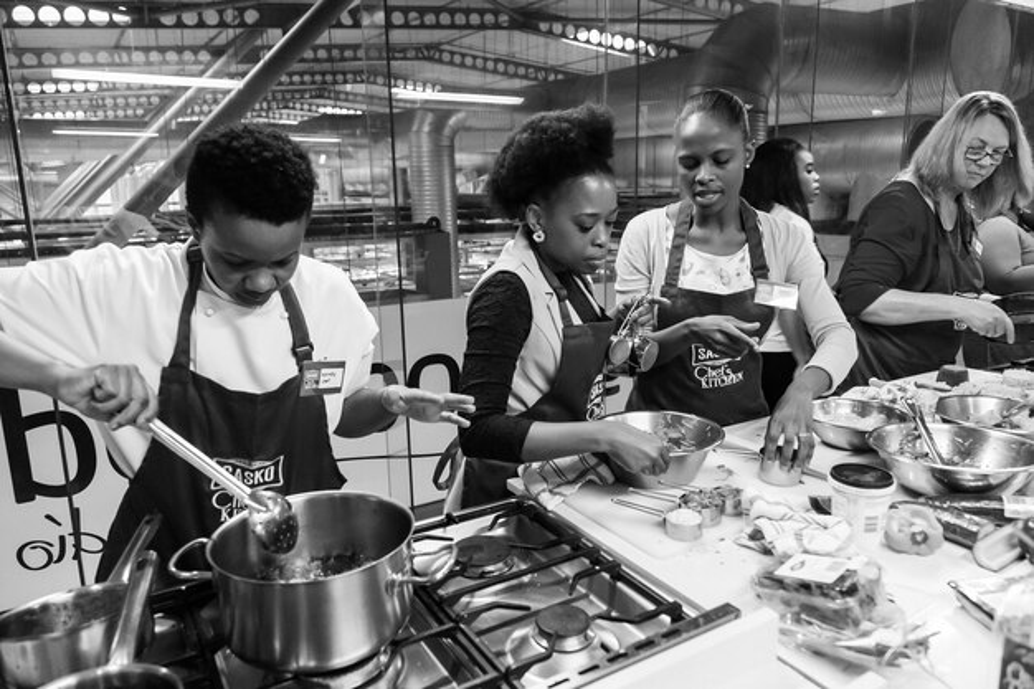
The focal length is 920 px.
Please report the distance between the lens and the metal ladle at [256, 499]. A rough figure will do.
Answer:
1.2 m
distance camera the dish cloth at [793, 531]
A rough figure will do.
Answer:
1.4 m
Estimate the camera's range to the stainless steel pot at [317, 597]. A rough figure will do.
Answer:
1.1 m
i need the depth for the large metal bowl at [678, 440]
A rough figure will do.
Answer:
1.8 m
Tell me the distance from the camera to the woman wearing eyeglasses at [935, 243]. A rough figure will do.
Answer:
2.4 m
